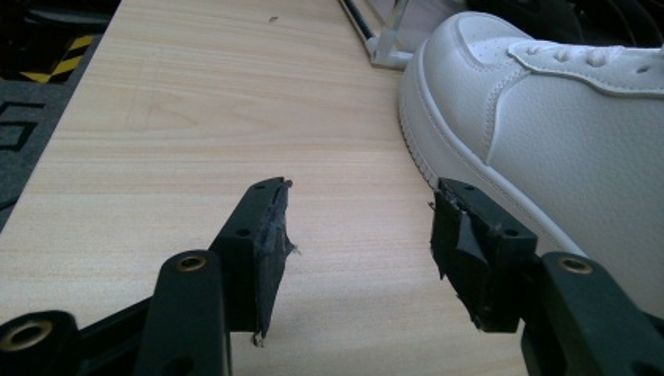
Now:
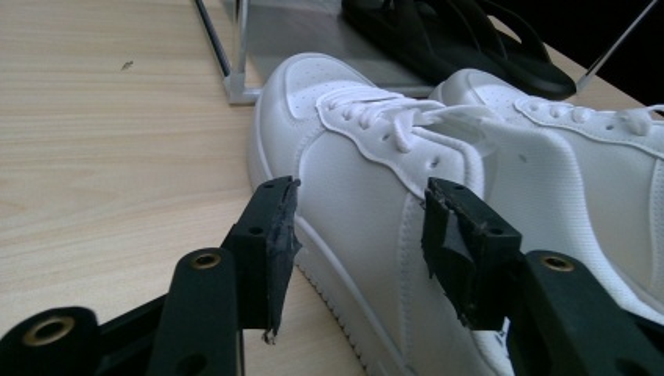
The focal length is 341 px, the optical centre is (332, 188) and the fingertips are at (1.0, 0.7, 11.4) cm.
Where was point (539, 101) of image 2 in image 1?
out of view
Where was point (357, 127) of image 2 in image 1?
[584, 66]
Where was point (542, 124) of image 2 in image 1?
out of view
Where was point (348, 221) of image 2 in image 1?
[570, 165]
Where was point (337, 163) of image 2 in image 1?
[553, 105]
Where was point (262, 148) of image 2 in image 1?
[431, 97]
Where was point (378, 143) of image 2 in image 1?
[630, 76]
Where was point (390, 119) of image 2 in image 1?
[639, 55]
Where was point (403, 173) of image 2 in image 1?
out of view
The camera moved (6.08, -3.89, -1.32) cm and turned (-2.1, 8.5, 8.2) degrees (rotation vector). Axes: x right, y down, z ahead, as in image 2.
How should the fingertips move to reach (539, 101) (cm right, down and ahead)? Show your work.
In image 1: out of view, so can't triangulate
Depth by eye ≈ 25.4 cm
Right of the camera ≈ 15.6 cm
Down from the camera ≈ -6.6 cm
From the fingertips = (right, down, depth) − fingertips = (15.6, -6.6, 25.4) − (1.0, 0.7, 11.4) = (14.6, -7.3, 14.0) cm
Between the fingers? no
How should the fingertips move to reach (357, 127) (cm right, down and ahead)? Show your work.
In image 1: (584, 66)
Lens distortion: small
Without the rotation = (584, 66) rotated by (2.1, -8.5, -8.2) degrees = (498, 34)
Disparity in x = 498 − 357 = 141 px
Pixels from centre = 498 − 332 = 166 px
Depth = (focal length × move right − pixels from centre × move ahead) / disparity = (341 × 6.08 − 166 × (-1.32)) / 141 = (2073.28 − (-219.12)) / 141 = 2292.4 / 141 = 16.3 cm
Right of the camera = (x − centre x) × depth / focal length = (357 − 332) × 16.3 / 341 = 1.2 cm
Down from the camera = (y − centre y) × depth / focal length = (127 − 188) × 16.3 / 341 = -2.9 cm
From the fingertips = (right, down, depth) − fingertips = (1.2, -2.9, 16.3) − (1.0, 0.7, 11.4) = (0.2, -3.6, 4.9) cm
Between the fingers? no
